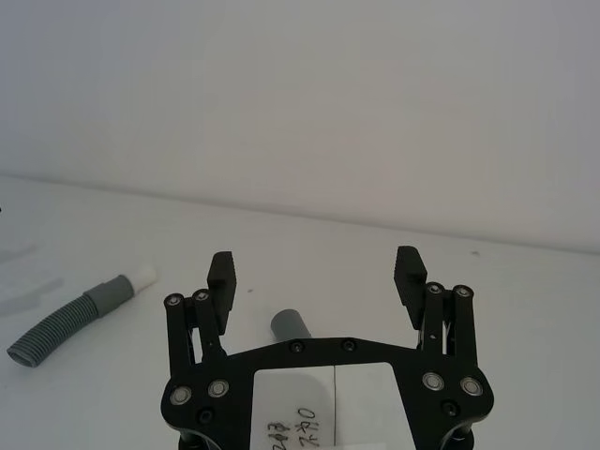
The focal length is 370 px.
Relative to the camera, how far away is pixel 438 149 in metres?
0.426

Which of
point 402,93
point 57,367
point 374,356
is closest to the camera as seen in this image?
point 374,356

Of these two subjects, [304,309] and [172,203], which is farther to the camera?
[172,203]

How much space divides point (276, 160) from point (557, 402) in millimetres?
372

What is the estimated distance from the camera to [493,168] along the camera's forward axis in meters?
0.424

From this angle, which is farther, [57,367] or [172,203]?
[172,203]

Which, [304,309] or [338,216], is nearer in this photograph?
[304,309]

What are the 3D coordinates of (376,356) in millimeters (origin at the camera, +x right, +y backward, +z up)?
(24, -117, -42)

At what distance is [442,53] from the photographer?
14.61 inches

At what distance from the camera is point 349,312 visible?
1.178 ft

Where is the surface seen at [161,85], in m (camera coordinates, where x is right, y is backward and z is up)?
(-0.170, -0.444, 0.169)

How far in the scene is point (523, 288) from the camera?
40.0cm

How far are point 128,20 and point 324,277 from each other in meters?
0.360

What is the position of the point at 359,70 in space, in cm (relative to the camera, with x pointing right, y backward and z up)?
(6.2, -39.5, 16.6)

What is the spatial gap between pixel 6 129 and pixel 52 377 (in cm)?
41.1

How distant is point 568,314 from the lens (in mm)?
366

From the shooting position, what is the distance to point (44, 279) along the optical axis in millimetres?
368

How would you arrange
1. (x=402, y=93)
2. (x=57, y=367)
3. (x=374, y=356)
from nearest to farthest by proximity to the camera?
(x=374, y=356), (x=57, y=367), (x=402, y=93)

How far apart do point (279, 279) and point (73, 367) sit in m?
0.195

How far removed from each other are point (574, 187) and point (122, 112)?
1.819 ft

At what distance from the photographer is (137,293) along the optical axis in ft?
1.178

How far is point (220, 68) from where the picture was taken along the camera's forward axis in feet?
1.380
